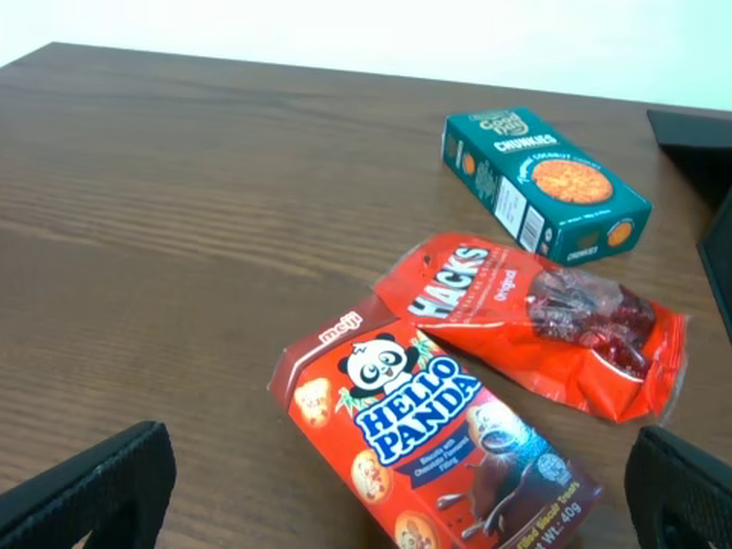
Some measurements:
For the next grasp on the Hello Panda box at column 456, row 475, shift left or shift right?
Answer: Right
What's the tool-frame vertical offset between the gripper's line and the Hello Panda box at column 456, row 475, in cm?
Answer: 8.3 centimeters down
Estimate how much forward motion is left before the fingertips draw even with the Hello Panda box at column 456, row 475. Report lengths in cm.
Answer: 6.8 centimeters
